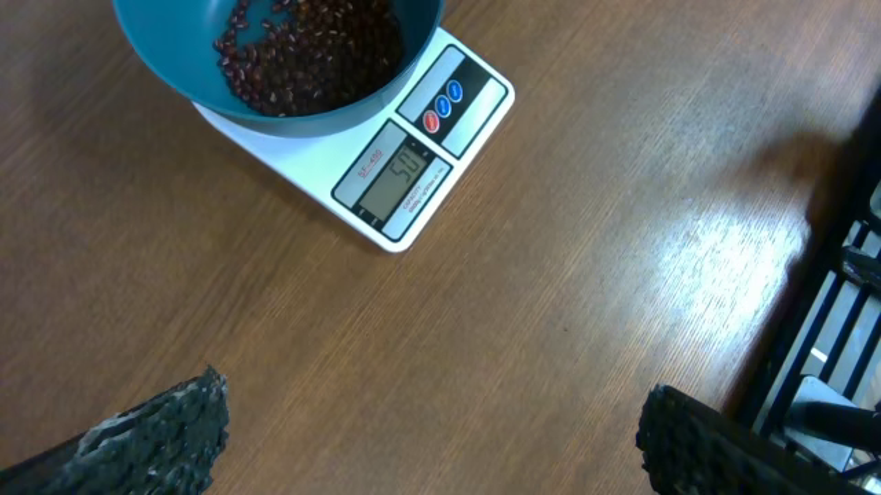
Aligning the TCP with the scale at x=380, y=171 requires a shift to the left.
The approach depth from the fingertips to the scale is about 223mm.
